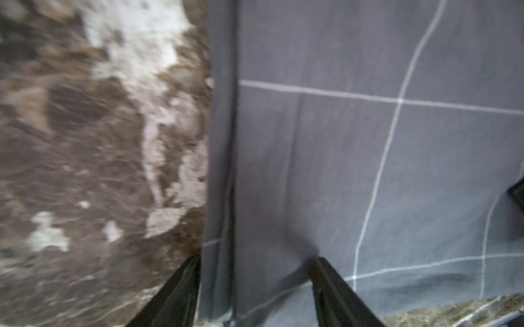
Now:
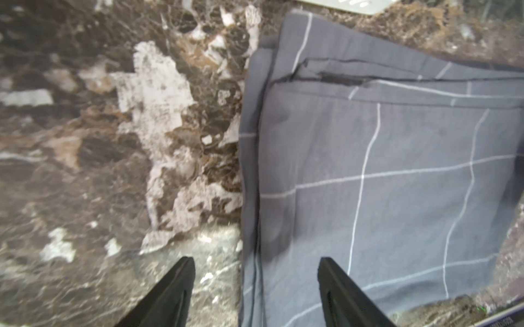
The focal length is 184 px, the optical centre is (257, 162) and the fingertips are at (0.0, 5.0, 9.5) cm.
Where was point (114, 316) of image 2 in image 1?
[128, 310]
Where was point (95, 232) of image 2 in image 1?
[88, 214]
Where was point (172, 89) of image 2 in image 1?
[157, 7]
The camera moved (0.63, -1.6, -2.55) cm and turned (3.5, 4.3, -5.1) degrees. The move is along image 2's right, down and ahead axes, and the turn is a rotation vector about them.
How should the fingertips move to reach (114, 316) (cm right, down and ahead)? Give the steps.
Match in image 1: (128, 310)
Lens distortion: small
Corrected for the turn = (128, 310) rotated by (-3.5, -4.3, 5.1) degrees = (83, 325)
Disparity in x = 83 - 114 = -31 px
Pixels from centre = 83 - 257 = -174 px
Depth = (focal length × move right - pixels from centre × move ahead) / disparity = (184 × 0.63 - (-174) × (-2.55)) / (-31) = (115.92 - 443.7) / (-31) = -327.78 / (-31) = 10.6 cm
Right of the camera ≈ -8.3 cm
Down from the camera ≈ 8.4 cm
From the fingertips = (right, down, depth) - fingertips = (-8.3, 8.4, 10.6) - (0.0, 5.0, 9.5) = (-8.3, 3.4, 1.1) cm
Between the fingers? no
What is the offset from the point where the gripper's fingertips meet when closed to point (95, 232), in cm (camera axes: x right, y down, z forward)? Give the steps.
Match in image 1: (88, 214)
Lens distortion: small
Corrected for the turn = (88, 214) rotated by (-3.5, -4.3, 5.1) degrees = (52, 213)
Disparity in x = 52 - 95 = -43 px
Pixels from centre = 52 - 257 = -205 px
Depth = (focal length × move right - pixels from centre × move ahead) / disparity = (184 × 0.63 - (-205) × (-2.55)) / (-43) = (115.92 - 522.75) / (-43) = -406.83 / (-43) = 9.5 cm
Right of the camera ≈ -8.4 cm
Down from the camera ≈ 3.4 cm
From the fingertips = (right, down, depth) - fingertips = (-8.4, 3.4, 9.5) - (0.0, 5.0, 9.5) = (-8.4, -1.6, 0.0) cm
Between the fingers? no
